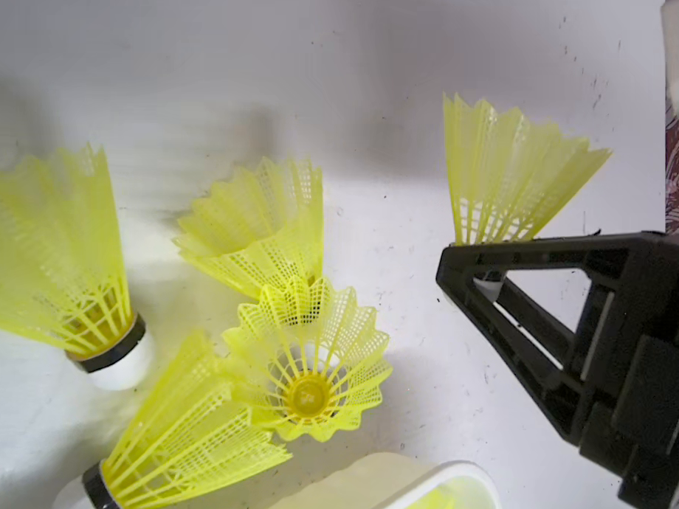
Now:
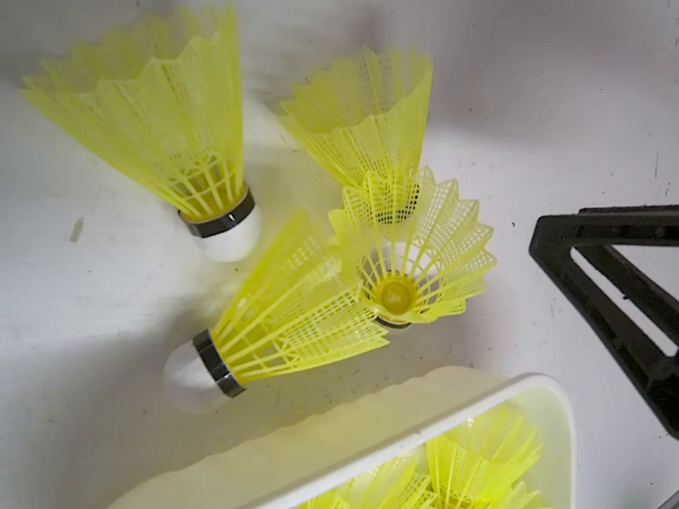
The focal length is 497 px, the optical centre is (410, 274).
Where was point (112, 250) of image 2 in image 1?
out of view
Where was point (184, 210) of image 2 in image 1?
[67, 349]
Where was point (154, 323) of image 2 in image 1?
[43, 459]
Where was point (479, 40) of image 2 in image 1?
[389, 130]
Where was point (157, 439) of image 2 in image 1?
out of view
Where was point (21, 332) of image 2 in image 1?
out of view
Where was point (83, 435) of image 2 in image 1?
out of view
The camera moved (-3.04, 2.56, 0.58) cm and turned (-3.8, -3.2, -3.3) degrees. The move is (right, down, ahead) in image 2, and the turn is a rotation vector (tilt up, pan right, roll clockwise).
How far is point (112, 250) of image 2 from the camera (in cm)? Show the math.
Match in image 1: out of view, so can't triangulate
Depth ≈ 17.0 cm
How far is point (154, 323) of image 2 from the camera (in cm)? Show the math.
Match in image 1: (43, 459)
Lens distortion: small, but non-square pixels can throw off triangulation
Depth ≈ 18.2 cm
